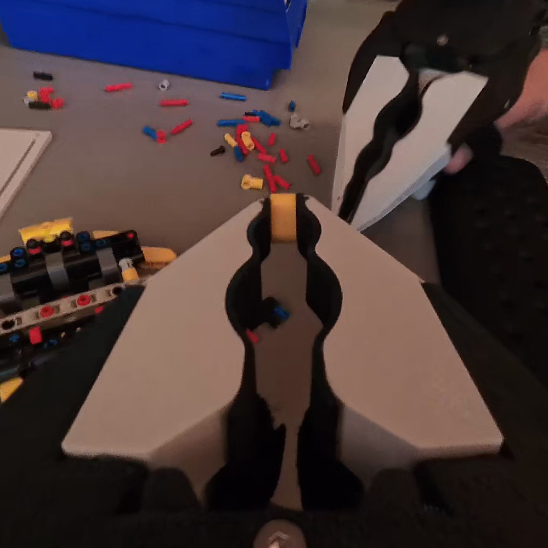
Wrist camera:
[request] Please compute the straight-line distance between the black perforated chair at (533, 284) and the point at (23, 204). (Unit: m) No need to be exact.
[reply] That's roughly 0.33m.
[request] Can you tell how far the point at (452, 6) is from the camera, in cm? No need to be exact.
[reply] About 23cm.
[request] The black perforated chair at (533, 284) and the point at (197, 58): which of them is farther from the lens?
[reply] It's the point at (197, 58).
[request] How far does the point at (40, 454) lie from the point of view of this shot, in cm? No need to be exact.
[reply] I'd estimate 7cm.
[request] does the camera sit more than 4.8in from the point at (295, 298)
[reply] yes
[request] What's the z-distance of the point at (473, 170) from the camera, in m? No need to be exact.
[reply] It's 0.34m away.
